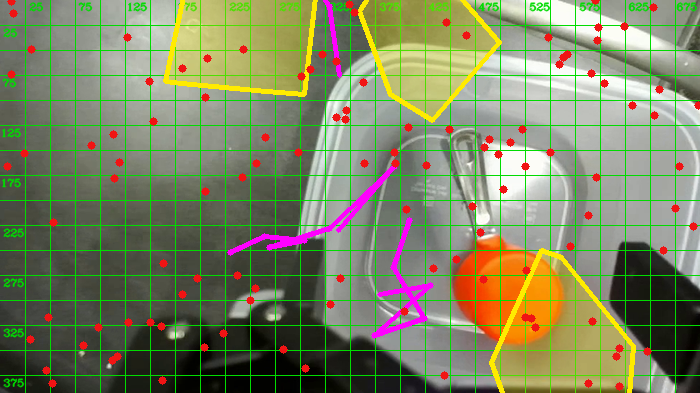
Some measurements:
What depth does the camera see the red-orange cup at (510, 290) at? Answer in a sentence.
Relative to the camera, the red-orange cup at (510, 290) sits at a depth of 27.5 centimeters.
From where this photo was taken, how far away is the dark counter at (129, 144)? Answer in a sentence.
The range from the camera to the dark counter at (129, 144) is 33.0 centimeters.
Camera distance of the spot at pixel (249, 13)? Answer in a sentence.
The camera is separated from the spot at pixel (249, 13) by 32.1 centimeters.
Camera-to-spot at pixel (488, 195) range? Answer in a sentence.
Measured from the camera, the spot at pixel (488, 195) is 31.5 centimeters away.
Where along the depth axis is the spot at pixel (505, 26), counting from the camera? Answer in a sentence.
Seen from the camera, the spot at pixel (505, 26) lies at a depth of 31.0 centimeters.
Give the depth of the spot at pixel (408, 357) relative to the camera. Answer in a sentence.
The spot at pixel (408, 357) appears at a camera distance of 32.3 centimeters.
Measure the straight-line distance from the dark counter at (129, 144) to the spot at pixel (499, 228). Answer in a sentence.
The distance from the dark counter at (129, 144) to the spot at pixel (499, 228) is 23.1 centimeters.
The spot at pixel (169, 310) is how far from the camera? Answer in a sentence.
The scene depth at the spot at pixel (169, 310) is 33.4 centimeters.
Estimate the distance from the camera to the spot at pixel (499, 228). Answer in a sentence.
In camera coordinates, the spot at pixel (499, 228) has a depth of 31.6 centimeters.
